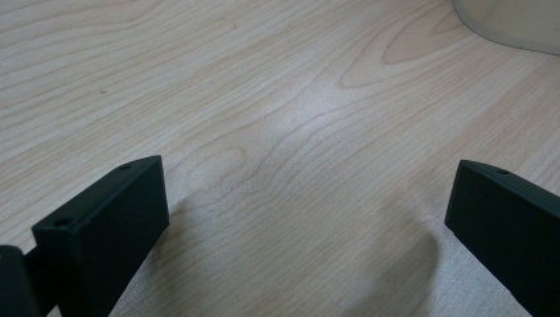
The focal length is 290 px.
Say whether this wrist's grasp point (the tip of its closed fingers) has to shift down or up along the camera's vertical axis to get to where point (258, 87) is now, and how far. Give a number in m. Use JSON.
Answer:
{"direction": "up", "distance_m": 0.037}

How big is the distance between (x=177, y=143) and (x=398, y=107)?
9.3 cm

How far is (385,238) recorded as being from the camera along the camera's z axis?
0.097 m

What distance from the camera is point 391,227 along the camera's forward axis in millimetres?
99

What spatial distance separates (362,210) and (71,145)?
0.110 metres

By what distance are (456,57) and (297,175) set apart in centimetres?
10.5

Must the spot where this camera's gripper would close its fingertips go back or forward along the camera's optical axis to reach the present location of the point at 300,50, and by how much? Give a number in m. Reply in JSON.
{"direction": "forward", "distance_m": 0.025}

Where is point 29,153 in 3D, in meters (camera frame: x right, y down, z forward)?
(-0.092, -0.002, 0.105)

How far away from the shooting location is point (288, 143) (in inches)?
4.43

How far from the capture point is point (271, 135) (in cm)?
11.4

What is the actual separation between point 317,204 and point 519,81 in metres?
0.119

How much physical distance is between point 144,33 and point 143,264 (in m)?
0.108

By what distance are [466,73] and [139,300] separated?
164 mm

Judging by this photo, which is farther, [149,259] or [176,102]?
[176,102]

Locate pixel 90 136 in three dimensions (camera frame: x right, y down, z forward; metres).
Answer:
(-0.073, -0.008, 0.110)

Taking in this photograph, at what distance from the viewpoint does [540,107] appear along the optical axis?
0.421 ft

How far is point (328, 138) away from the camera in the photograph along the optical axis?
0.115 meters

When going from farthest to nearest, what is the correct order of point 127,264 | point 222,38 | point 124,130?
point 222,38 → point 124,130 → point 127,264

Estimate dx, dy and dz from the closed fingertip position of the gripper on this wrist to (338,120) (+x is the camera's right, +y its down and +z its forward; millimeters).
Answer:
(14, -22, 6)

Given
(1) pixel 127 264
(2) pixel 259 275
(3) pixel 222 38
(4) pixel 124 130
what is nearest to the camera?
(1) pixel 127 264

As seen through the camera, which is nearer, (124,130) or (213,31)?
(124,130)

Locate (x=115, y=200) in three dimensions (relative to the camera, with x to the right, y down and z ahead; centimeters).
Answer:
(-3.6, 0.9, 6.2)

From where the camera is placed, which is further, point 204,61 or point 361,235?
point 204,61

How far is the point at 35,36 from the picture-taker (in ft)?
0.435

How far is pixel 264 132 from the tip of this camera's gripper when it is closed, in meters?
0.023

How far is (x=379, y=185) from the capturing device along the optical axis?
106mm

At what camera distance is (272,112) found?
119 millimetres
